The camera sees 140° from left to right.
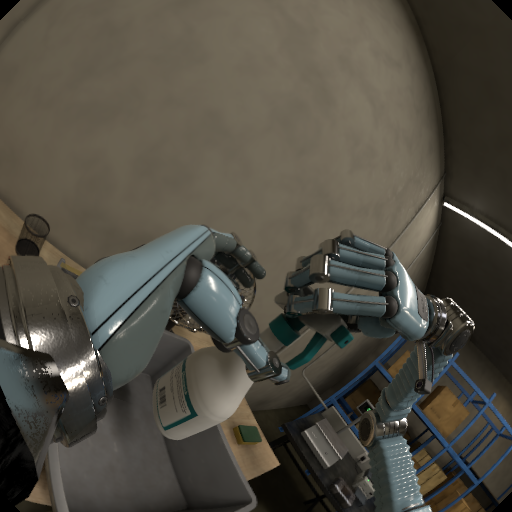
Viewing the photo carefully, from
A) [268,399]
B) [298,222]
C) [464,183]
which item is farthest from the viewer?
[268,399]

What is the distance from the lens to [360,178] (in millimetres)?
817

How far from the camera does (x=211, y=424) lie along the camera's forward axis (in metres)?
0.181

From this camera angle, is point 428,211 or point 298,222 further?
point 428,211

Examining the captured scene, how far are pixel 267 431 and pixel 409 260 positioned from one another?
2380mm

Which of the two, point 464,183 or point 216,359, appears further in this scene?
point 464,183

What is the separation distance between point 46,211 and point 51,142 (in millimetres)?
198

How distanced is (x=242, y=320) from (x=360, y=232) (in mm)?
1069

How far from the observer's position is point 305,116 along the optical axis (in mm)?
574

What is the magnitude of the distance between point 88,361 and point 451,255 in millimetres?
2941

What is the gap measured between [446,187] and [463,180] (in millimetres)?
237

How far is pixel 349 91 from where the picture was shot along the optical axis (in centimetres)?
56.8

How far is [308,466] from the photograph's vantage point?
0.695 metres

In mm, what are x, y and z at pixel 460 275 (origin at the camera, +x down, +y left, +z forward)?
(246, -2582, 1741)

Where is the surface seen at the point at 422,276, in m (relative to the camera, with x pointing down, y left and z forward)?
(0.279, -2.265, 2.217)

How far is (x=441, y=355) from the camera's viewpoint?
0.199 meters

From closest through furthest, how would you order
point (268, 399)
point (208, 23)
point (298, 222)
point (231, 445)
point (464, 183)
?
point (208, 23) → point (231, 445) → point (298, 222) → point (464, 183) → point (268, 399)

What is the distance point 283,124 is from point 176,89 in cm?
33.8

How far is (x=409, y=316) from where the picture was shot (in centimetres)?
15.0

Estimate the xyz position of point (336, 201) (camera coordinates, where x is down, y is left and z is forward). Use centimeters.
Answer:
(-23.1, -34.2, 82.6)

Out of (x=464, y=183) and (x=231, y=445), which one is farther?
(x=464, y=183)

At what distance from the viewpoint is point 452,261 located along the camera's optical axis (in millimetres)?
1779

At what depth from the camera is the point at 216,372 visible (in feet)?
0.669
